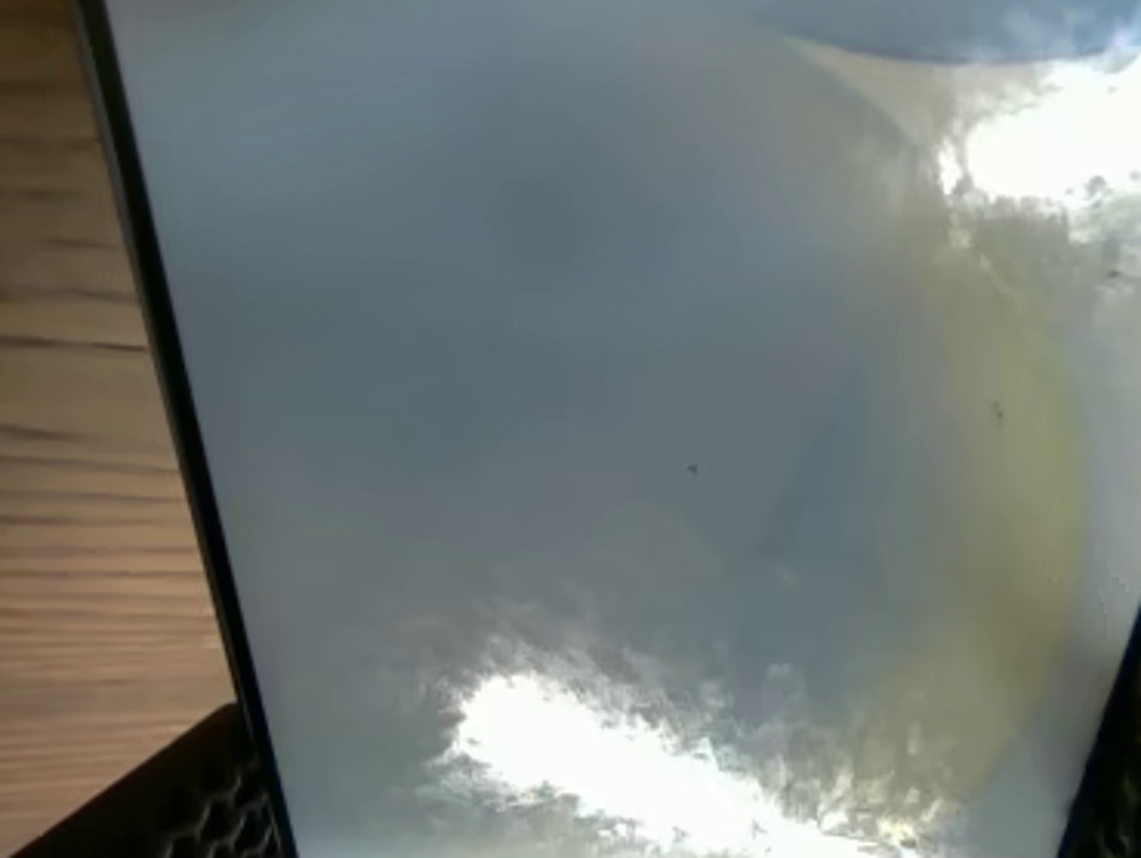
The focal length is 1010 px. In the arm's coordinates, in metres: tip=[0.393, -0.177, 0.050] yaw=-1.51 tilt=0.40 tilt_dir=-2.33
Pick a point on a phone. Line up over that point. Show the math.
Phone: pixel (713, 186)
Spot straight below the gripper: (627, 761)
Gap right in the picture ≈ 0.007 m
Gap up in the picture ≈ 0.057 m
Picture right, in the arm's axes = (cos(yaw), sin(yaw)) = (cos(-1.51), sin(-1.51)) = (0.061, -0.998)
Picture up, in the arm's axes = (-sin(yaw), cos(yaw)) = (0.998, 0.061)
Move = gap right × picture right + gap up × picture up = 0.007 × (0.061, -0.998) + 0.057 × (0.998, 0.061) = (0.057, -0.004) m
Goal = tip + move = (0.393, -0.177) + (0.057, -0.004) = (0.450, -0.181) m
Distance to move = √(0.057² + (-0.004)²) = 0.057 m
Lined up before the move (within 0.02 m)? 0.057 ≥ 0.02, so no
